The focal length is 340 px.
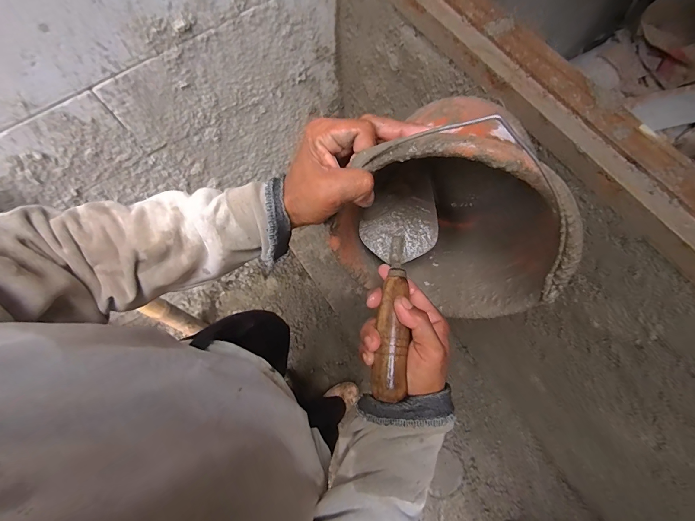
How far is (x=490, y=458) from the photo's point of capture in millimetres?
1298

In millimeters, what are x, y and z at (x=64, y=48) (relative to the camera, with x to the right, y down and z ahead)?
(-474, -355, 575)

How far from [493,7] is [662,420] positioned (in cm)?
82.9

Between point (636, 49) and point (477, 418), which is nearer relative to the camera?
point (477, 418)

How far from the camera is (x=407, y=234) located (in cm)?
40.5

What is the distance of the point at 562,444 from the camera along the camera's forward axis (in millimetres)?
1149

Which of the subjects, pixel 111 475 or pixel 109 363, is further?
pixel 109 363

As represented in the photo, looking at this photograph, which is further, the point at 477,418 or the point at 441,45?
the point at 477,418

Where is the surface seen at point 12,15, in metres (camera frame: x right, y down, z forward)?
(-0.492, -0.361, 0.506)

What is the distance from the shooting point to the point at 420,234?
0.405 meters

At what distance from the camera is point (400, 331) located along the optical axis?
1.087 ft

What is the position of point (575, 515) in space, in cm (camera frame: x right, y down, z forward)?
(79.4, 88.6, 119.5)

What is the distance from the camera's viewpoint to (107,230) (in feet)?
0.997

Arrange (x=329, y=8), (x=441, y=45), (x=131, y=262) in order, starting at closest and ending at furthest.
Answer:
(x=131, y=262) → (x=441, y=45) → (x=329, y=8)

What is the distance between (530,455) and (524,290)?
1207 mm

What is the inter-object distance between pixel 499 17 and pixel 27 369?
73.4cm

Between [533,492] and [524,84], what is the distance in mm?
1382

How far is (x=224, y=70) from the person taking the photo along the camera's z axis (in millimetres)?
778

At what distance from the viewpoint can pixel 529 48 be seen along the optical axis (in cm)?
54.2

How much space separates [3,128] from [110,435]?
704 millimetres

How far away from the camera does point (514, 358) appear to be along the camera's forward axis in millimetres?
1284

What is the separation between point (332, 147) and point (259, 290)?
1.237 m

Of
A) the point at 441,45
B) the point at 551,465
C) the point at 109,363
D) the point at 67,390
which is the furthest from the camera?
the point at 551,465
